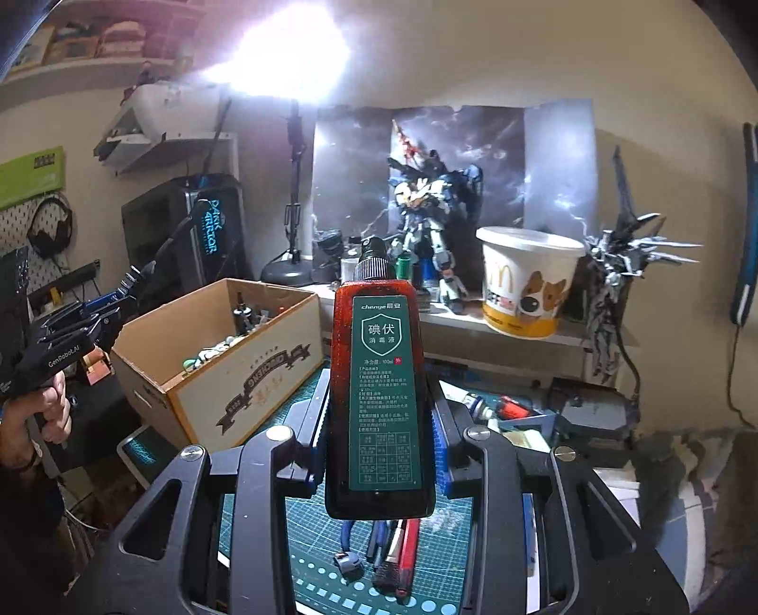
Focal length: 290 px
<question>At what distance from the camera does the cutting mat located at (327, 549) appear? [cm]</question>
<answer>~23.7 cm</answer>
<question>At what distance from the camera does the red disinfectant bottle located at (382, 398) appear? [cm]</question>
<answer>~9.3 cm</answer>
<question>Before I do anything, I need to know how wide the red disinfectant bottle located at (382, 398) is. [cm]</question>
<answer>~3.4 cm</answer>
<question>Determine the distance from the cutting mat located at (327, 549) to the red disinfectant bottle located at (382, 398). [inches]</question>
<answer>~11.3 in</answer>
